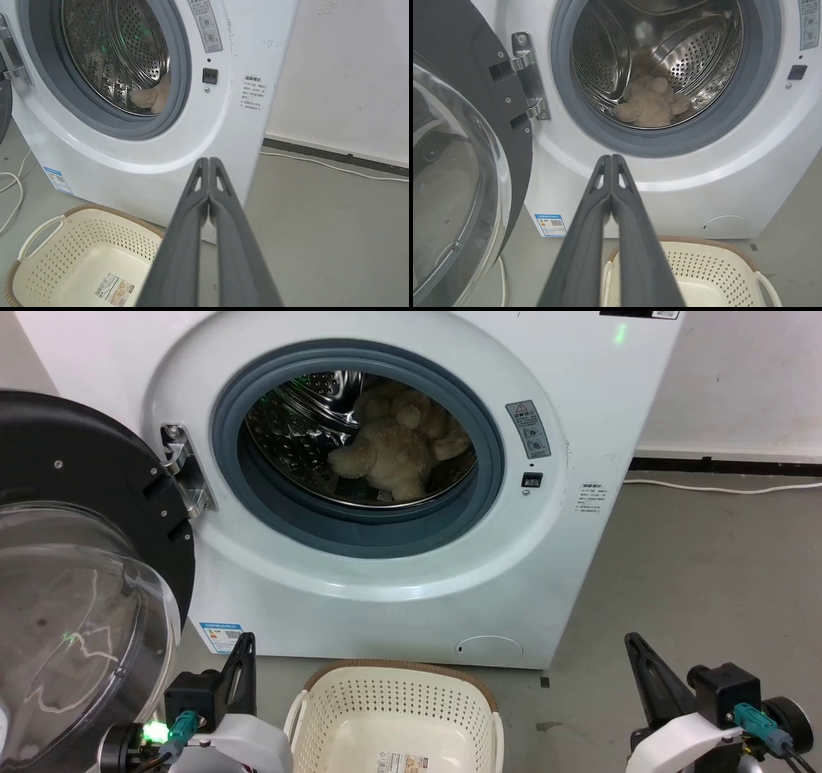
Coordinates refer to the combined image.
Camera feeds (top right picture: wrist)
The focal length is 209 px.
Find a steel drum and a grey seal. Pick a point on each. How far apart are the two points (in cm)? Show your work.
Steel drum: at (684, 55), depth: about 64.6 cm
Grey seal: at (662, 145), depth: about 40.9 cm
Gap across the image: about 30.7 cm
Depth gap = 64.6 - 40.9 = 23.7 cm
Straight-line distance = sqrt(gap across the image^2 + depth gap^2) = sqrt(30.7^2 + 23.7^2) = 38.8 cm
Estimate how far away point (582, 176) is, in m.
0.432
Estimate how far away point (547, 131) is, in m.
0.392
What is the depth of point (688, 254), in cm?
45.7
